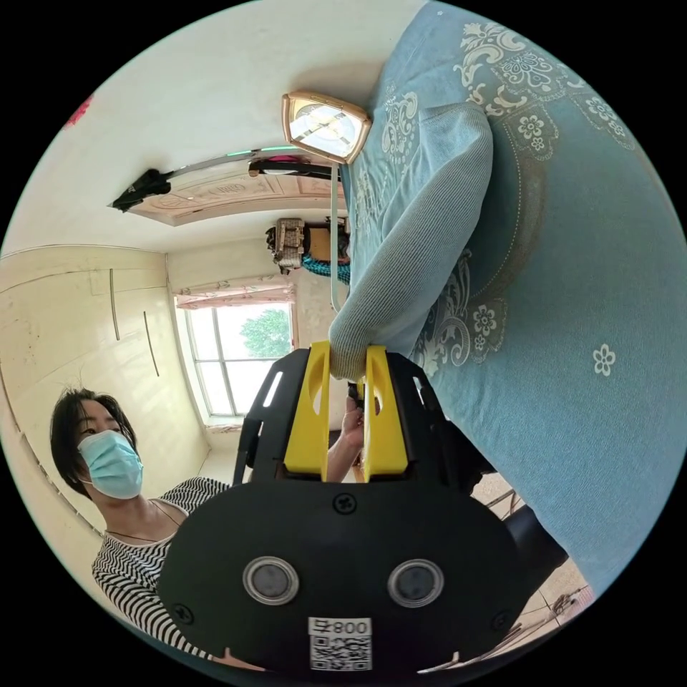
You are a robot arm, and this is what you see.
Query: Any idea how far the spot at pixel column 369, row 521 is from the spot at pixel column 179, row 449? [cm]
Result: ~483.8 centimetres
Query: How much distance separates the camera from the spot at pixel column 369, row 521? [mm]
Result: ~40 millimetres
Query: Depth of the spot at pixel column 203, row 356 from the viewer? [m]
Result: ~3.655 metres
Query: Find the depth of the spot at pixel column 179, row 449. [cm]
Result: ~290.6 centimetres
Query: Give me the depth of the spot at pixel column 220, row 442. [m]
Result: ~4.030 metres
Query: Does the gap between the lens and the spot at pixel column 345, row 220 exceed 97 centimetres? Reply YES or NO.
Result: YES
